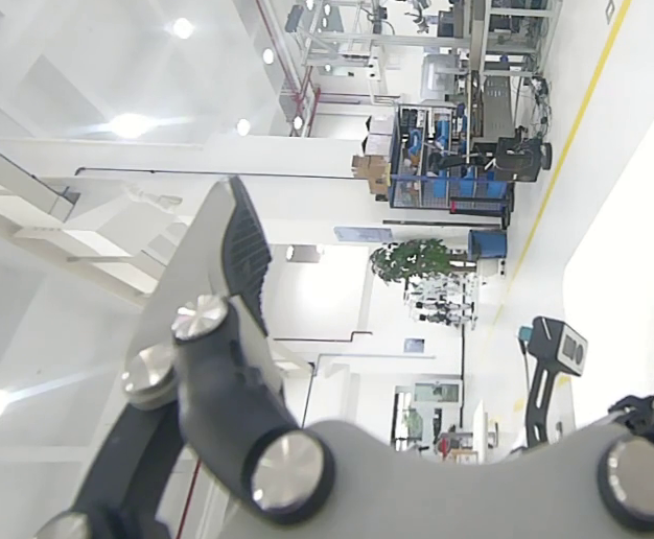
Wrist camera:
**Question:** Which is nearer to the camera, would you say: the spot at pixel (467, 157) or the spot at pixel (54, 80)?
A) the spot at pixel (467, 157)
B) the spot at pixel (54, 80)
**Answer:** A)

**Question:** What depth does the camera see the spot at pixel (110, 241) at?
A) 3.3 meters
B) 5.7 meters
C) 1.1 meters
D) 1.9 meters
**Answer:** B)

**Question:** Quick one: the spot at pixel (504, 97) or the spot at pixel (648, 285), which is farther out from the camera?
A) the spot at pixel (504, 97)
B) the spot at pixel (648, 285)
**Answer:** A)

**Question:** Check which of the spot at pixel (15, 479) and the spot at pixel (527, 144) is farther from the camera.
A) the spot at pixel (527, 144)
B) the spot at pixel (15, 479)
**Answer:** B)

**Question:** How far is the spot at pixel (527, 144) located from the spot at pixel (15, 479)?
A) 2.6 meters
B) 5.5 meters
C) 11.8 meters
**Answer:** B)

